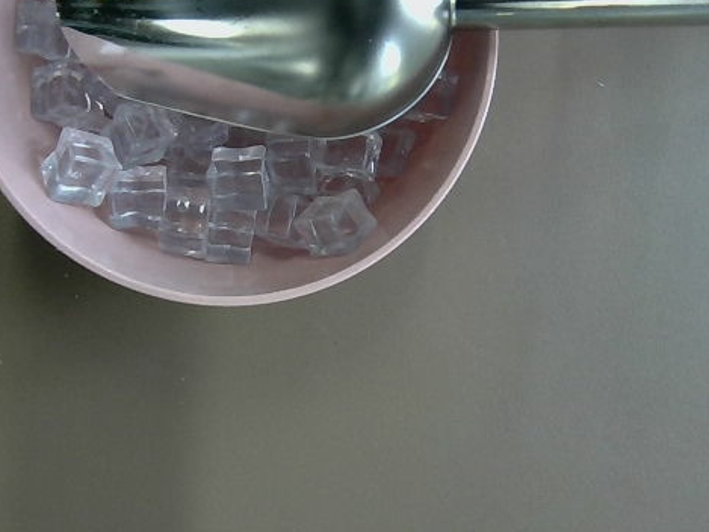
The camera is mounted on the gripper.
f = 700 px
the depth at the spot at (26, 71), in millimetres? 283 mm
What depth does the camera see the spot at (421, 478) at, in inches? 14.1 in
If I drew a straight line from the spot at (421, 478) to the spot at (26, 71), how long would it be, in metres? 0.266 m
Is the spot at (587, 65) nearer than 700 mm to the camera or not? yes
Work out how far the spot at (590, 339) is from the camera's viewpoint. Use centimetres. 36.9 cm
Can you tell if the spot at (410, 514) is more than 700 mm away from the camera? no
